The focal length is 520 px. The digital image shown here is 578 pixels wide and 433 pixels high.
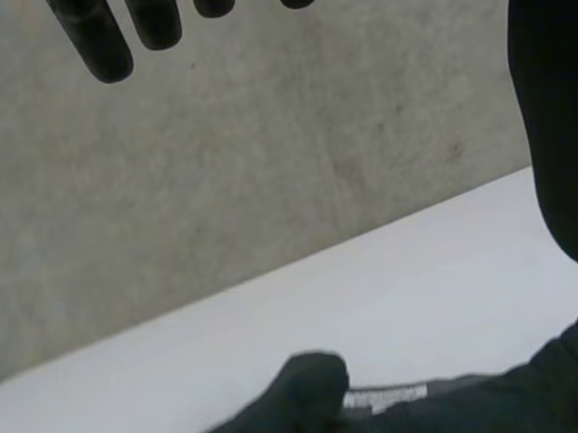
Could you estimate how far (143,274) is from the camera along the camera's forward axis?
72.6 cm

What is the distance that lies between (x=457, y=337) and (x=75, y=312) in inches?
19.67

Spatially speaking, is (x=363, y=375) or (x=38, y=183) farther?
(x=38, y=183)

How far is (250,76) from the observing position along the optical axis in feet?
2.245

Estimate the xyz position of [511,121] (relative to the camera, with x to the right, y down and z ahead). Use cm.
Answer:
(35.6, -15.3, 80.3)

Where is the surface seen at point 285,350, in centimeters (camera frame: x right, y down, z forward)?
(-0.3, 15.5, 60.5)

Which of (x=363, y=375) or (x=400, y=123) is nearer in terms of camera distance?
(x=363, y=375)

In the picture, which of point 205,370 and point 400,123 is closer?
point 205,370

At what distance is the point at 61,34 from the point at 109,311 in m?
0.369

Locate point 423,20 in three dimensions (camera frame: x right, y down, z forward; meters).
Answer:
(0.194, -0.283, 0.720)

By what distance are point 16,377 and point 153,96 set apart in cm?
41.8

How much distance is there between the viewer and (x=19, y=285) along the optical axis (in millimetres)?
689

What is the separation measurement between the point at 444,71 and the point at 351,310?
0.383m

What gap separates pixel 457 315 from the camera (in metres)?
0.580

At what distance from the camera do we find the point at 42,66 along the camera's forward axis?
62.1 cm

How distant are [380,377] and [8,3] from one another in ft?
1.936

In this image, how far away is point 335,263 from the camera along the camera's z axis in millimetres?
736

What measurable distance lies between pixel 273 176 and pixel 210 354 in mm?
255

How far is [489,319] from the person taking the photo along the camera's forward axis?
562 mm

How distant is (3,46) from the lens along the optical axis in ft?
1.987

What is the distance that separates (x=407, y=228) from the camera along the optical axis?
0.761 metres
